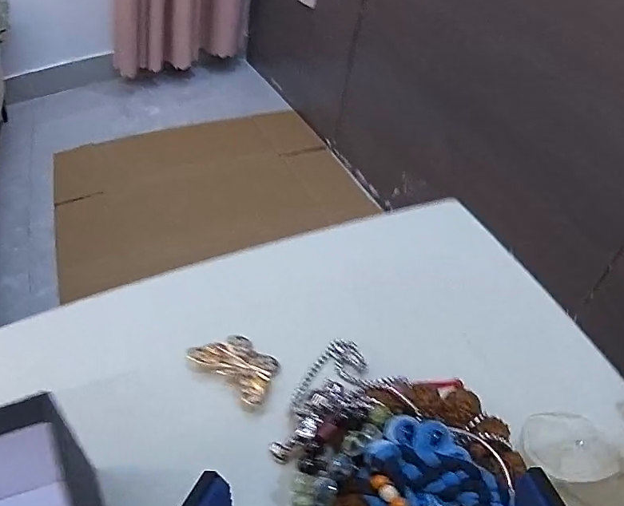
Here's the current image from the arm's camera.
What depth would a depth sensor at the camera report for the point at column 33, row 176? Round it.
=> 110 centimeters.
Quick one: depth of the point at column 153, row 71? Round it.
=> 147 centimeters.
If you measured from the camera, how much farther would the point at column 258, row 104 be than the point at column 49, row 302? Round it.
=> 62 centimeters.
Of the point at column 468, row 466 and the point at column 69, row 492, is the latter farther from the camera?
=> No.
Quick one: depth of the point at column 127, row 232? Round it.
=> 96 centimeters.
